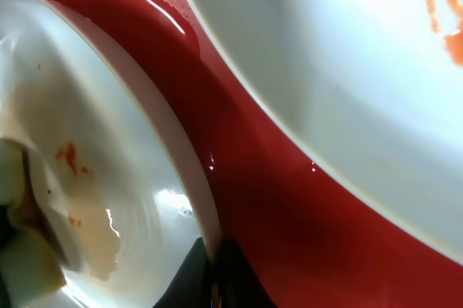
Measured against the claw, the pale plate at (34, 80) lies left.
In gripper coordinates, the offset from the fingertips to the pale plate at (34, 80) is 79 mm to the left, 41 mm up and 57 mm forward.
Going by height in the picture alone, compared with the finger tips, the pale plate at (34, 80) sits higher.
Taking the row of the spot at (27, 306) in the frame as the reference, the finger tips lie above it.
